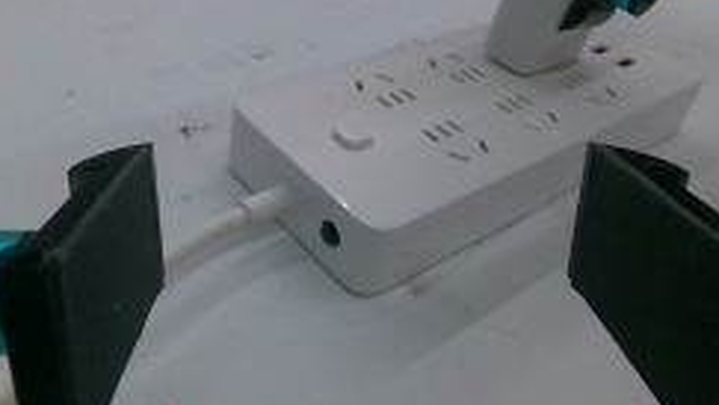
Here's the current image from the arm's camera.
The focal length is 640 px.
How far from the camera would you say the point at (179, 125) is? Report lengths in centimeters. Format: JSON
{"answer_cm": 27.0}
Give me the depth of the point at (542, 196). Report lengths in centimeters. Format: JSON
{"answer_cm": 25.8}
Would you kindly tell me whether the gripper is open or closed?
It is open.
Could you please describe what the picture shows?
A white power strip with a cable and a white object standing on its far end rests on a pale surface, seen between two dark gripper fingers.
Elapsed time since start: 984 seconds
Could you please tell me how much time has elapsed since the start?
The elapsed time is 984 seconds.
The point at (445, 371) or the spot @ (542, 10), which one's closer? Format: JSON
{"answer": "point at (445, 371)"}
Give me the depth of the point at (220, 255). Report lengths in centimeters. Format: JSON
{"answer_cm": 21.6}
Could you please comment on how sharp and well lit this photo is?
The photo is rather dim and slightly soft, with muted colours.
